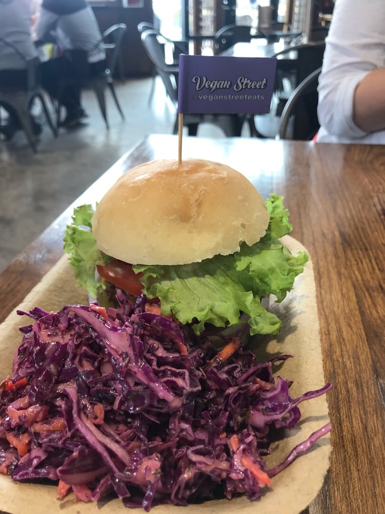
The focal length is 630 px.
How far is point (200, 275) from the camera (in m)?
0.351
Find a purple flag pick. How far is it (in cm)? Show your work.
Location: (225, 84)
Edge pixels: (178, 84), (273, 83)
Span in the image = √((273 - 178)² + (84 - 83)²) = 95 px
True span ≈ 5.5 cm
Distance = focal length · true span / span in the image = 630 · 5.5 / 95 = 36.5 cm
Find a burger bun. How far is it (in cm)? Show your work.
Location: (178, 213)
Edge pixels: (92, 223), (265, 205)
Span in the image = √((265 - 92)² + (223 - 205)²) = 174 px
True span ≈ 9.8 cm
Distance = focal length · true span / span in the image = 630 · 9.8 / 174 = 35.5 cm
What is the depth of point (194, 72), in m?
0.357
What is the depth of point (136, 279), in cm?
36.4
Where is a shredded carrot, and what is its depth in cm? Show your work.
Location: (251, 463)
Edge pixels: (230, 437), (268, 485)
Span in the image = √((268 - 230)² + (485 - 437)²) = 61 px
True span ≈ 2.7 cm
Distance = focal length · true span / span in the image = 630 · 2.7 / 61 = 27.9 cm
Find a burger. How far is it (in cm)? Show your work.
Location: (188, 244)
Edge pixels: (72, 219), (301, 270)
Span in the image = √((301 - 72)² + (270 - 219)²) = 235 px
True span ≈ 13.1 cm
Distance = focal length · true span / span in the image = 630 · 13.1 / 235 = 35.1 cm
